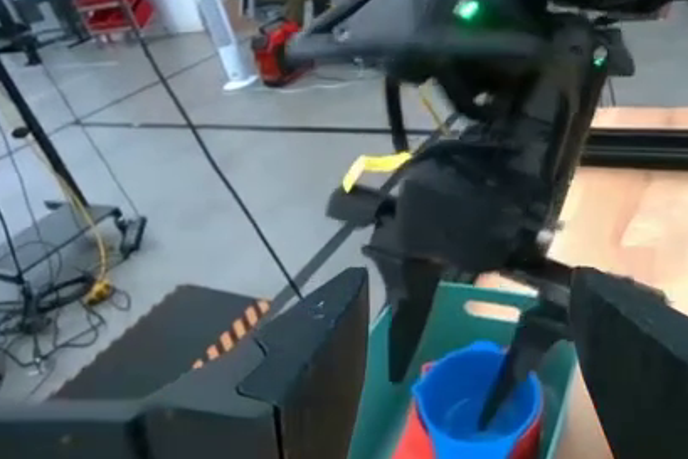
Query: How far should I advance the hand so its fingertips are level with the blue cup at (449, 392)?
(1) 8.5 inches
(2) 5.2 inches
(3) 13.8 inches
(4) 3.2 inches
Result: (1)
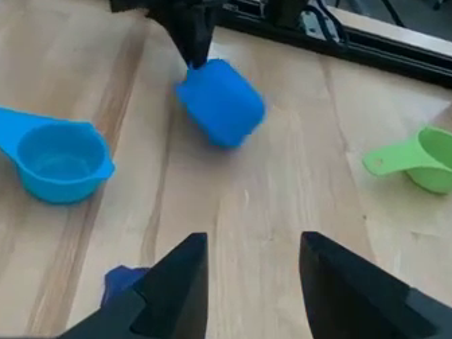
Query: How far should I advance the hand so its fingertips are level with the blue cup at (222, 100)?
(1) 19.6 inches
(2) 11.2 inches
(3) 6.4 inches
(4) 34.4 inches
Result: (2)
